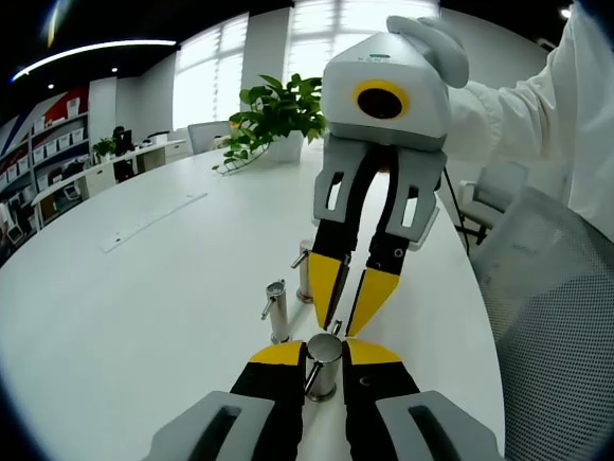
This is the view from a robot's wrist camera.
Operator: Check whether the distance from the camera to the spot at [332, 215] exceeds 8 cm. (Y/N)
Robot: Y.
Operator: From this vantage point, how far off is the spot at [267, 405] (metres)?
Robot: 0.051
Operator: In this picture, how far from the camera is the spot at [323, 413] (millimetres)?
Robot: 119
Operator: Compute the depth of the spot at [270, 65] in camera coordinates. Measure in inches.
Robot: 89.1
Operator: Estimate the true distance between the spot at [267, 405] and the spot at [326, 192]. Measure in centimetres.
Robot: 12.2
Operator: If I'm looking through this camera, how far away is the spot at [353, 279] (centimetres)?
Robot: 25.6
